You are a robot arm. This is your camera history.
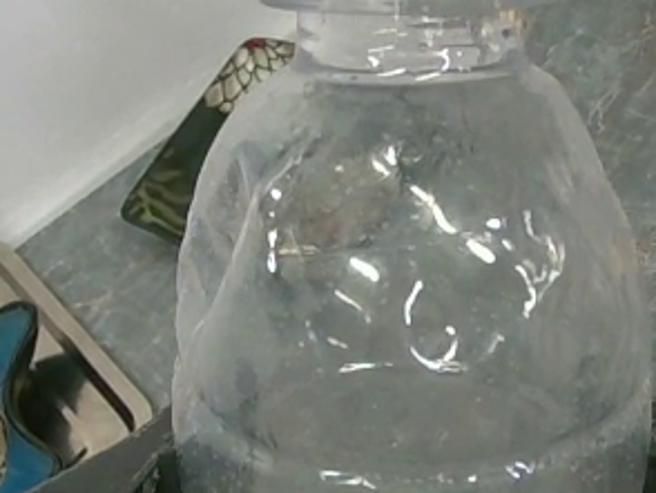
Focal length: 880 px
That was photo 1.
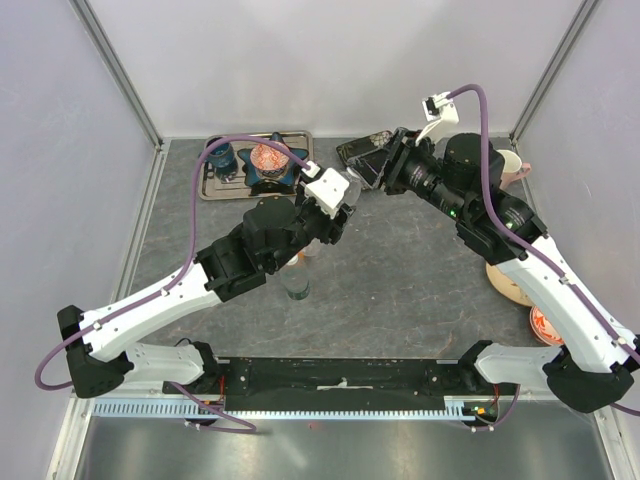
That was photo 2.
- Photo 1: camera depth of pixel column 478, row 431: 3.3 in
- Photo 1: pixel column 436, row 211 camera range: 3.5 in
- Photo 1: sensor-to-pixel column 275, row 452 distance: 3.5 in
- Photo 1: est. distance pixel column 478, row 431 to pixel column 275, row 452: 0.8 in
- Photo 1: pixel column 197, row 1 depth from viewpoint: 28.0 in
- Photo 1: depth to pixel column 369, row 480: 3.4 in
